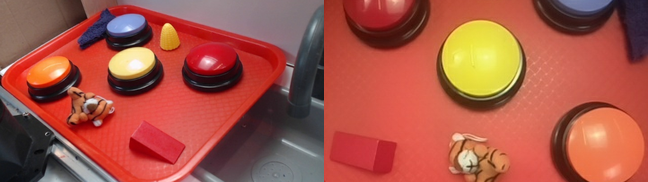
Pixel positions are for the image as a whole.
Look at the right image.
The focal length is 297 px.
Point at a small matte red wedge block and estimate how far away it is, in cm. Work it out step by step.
Pixel: (362, 151)
Edges: (332, 146), (393, 159)
Size in the image = sqrt((393 - 332)^2 + (159 - 146)^2) = 62 px
True size: about 6.1 cm
Distance = focal length * true size / size in the image = 297 * 6.1 / 62 = 29.2 cm
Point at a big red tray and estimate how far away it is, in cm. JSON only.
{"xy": [398, 96], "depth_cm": 30.4}
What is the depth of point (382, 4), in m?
0.280
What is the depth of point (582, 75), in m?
0.308
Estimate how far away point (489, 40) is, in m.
0.270
